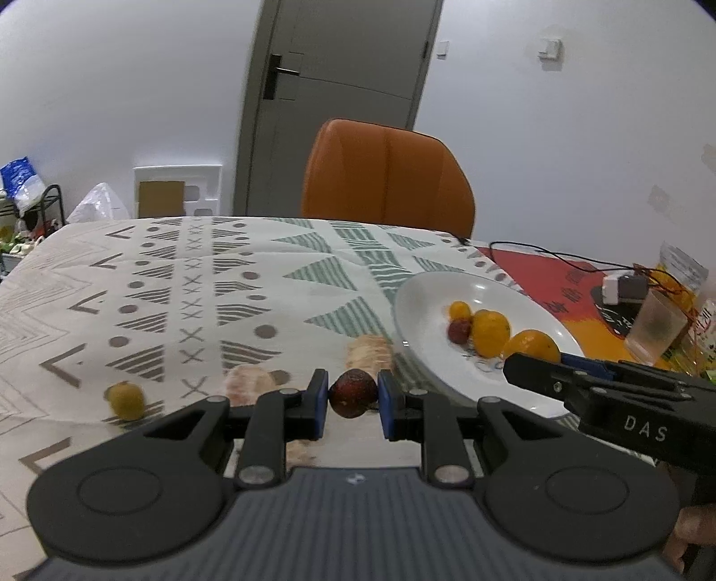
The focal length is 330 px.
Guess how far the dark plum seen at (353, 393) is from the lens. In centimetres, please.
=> Close to 12.8 centimetres.
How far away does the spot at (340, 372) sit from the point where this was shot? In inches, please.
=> About 10.1 inches.
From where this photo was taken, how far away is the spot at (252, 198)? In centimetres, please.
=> I'd say 158.5 centimetres.
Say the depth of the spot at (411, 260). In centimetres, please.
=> 44.7 centimetres.
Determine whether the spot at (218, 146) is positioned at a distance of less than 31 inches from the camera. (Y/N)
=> N.
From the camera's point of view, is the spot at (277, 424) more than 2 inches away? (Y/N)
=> Y.
